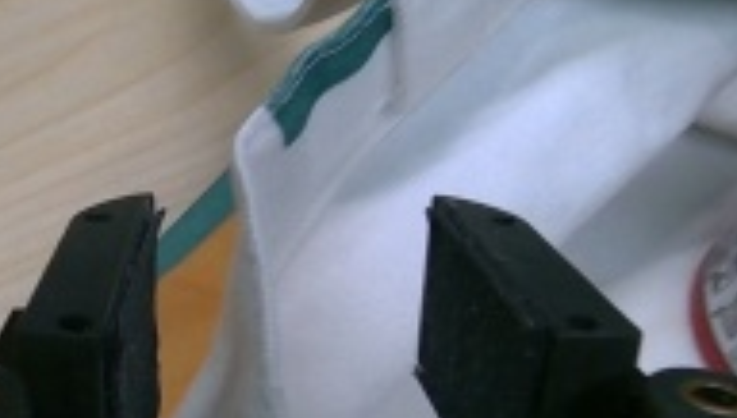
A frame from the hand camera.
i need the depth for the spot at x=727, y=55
Estimated at 0.206 m.

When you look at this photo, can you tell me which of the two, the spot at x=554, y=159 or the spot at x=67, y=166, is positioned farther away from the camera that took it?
Probably the spot at x=67, y=166.

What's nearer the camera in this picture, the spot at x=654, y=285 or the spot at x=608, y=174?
The spot at x=608, y=174 is in front.

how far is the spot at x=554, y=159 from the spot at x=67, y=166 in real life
0.123 m or so.

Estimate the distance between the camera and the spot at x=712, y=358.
I'd say 0.208 m.

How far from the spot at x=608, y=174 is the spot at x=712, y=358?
Looks like 0.056 m.

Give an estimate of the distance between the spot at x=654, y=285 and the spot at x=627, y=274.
Estimated: 0.007 m.

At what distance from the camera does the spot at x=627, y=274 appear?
It's 0.224 m away.

